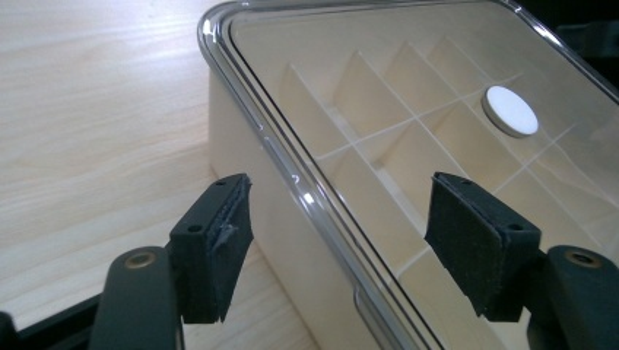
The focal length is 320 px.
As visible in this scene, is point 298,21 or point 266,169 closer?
point 266,169

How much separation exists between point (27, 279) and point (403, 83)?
26.1 centimetres

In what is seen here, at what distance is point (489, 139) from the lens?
221mm

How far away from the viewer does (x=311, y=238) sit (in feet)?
0.378

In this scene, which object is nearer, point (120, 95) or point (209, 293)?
point (209, 293)

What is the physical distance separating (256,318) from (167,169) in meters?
0.094

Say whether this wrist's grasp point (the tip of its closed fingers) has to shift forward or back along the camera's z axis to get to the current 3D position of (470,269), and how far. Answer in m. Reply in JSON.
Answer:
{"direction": "back", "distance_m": 0.034}

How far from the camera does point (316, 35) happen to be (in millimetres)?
180

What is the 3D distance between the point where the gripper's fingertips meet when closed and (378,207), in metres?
0.062

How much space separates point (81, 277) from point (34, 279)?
0.017 m

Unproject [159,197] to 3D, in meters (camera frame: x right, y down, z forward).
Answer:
(-0.079, 0.012, 0.168)

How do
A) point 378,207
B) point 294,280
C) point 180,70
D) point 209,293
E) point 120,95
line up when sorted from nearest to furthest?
point 209,293 → point 294,280 → point 378,207 → point 120,95 → point 180,70

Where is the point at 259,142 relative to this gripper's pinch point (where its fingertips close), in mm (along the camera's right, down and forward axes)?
(-29, -19, 6)

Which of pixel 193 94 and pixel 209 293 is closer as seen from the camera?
pixel 209 293

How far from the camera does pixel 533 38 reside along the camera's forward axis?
275mm

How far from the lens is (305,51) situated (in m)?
0.184

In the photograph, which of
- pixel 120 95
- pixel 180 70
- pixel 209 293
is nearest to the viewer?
pixel 209 293

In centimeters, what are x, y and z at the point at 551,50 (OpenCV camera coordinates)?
(20.9, -10.7, 27.0)

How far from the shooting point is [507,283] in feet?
0.225

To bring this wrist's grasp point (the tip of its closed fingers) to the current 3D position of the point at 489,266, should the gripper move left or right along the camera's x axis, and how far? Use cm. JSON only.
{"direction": "right", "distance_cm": 3.0}

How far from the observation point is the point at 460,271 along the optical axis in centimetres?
8.3

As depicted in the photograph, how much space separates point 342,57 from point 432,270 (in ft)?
0.467

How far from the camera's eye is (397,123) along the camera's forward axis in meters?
0.207

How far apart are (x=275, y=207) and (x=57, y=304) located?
0.325 ft

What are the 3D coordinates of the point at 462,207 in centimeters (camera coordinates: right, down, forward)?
(3.9, 0.9, 8.1)

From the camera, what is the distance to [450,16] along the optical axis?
26.1cm
